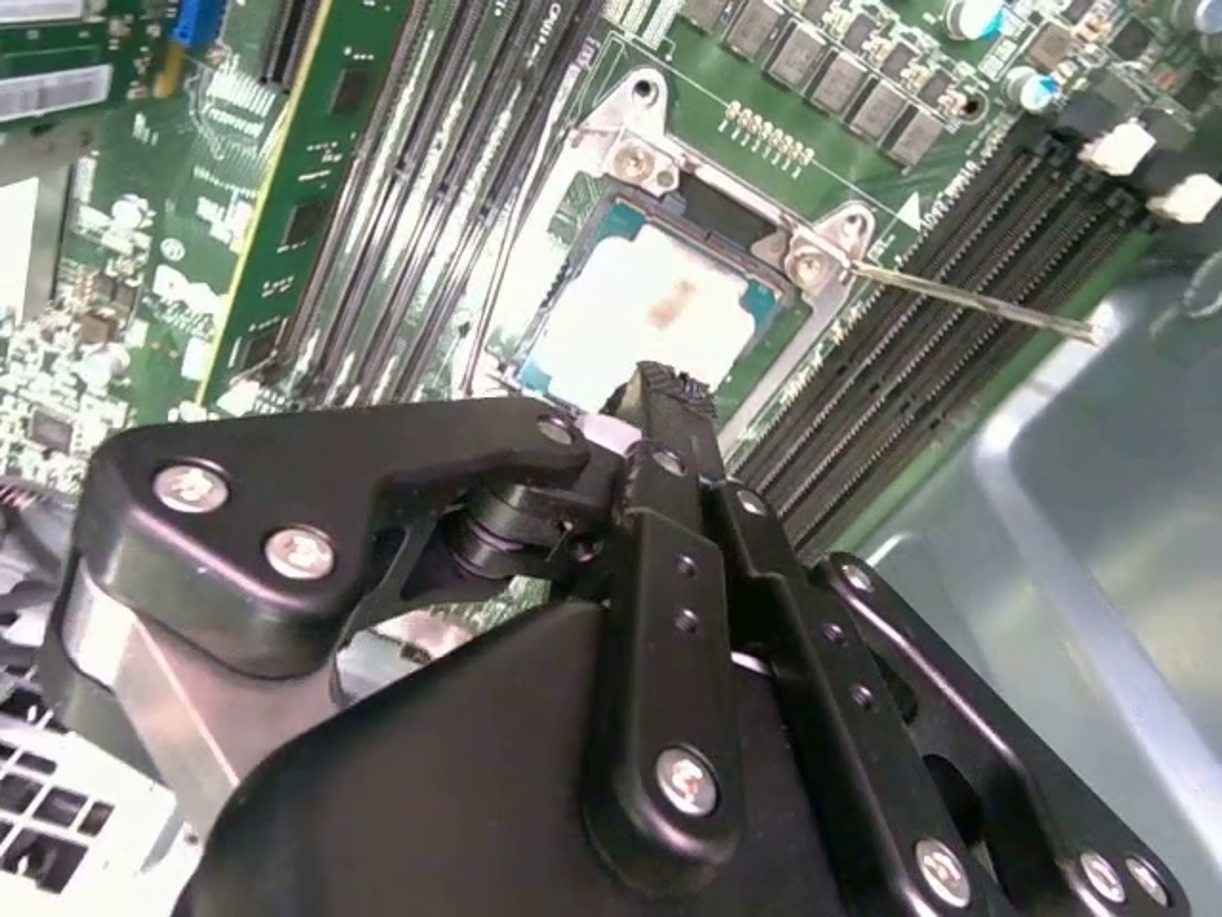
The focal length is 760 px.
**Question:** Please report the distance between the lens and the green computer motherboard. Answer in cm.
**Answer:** 16.0

